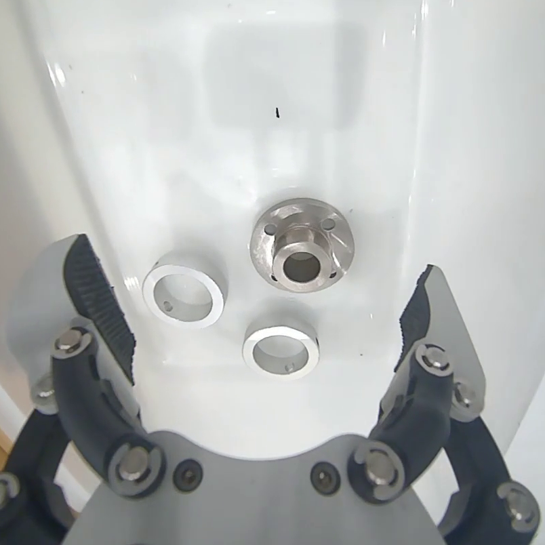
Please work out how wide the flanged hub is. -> around 5.5 cm
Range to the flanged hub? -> around 16.6 cm
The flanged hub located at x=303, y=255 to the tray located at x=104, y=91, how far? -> around 12.6 cm
